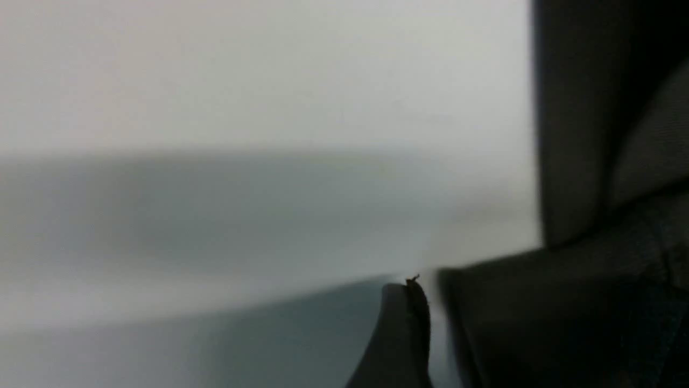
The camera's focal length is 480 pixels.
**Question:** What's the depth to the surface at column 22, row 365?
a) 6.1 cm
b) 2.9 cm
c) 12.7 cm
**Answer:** c

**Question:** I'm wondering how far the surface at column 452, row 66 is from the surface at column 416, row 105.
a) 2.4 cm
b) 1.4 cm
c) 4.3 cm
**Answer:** b

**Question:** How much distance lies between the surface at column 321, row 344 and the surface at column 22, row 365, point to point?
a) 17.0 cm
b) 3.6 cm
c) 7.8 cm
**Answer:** c

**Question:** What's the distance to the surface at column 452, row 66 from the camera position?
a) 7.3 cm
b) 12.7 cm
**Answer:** b

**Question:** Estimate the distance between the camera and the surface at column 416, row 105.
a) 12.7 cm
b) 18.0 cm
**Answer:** a

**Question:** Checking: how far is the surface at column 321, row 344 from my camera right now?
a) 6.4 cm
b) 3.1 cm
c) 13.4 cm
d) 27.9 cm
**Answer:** c

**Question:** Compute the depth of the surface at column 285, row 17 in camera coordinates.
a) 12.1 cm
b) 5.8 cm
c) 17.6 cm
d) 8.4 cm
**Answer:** a

